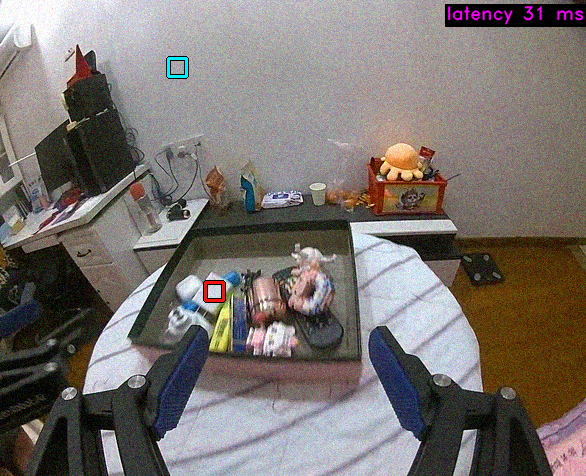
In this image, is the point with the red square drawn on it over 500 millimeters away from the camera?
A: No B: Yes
A

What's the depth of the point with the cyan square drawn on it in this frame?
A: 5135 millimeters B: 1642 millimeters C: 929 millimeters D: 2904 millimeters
C

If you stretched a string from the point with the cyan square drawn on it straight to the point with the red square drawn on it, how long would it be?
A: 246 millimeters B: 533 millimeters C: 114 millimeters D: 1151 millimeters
D

